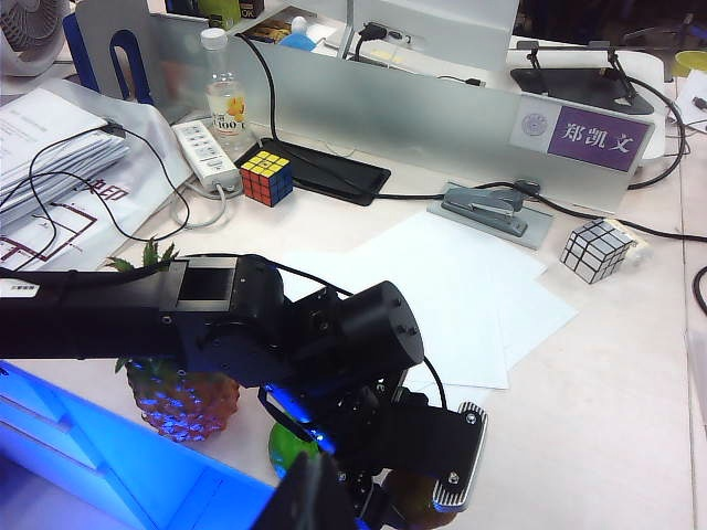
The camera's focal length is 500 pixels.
1. How far forward until the jaws are level with the brown kiwi at (411, 506) in cm? Roughly is fine.
Around 19 cm
2. Before approaching the brown kiwi at (411, 506), how far must I move horizontally and vertically to be lined up in cm? Roughly is fine.
5 cm right; 30 cm down
3. How far laterally do the gripper fingers have to travel to be aligned with the pineapple at (176, 398) in cm? Roughly is fine.
17 cm left
4. Please say distance from gripper finger tip until the apple at (288, 446). I need it in cm. Roughly is fine.
Around 40 cm
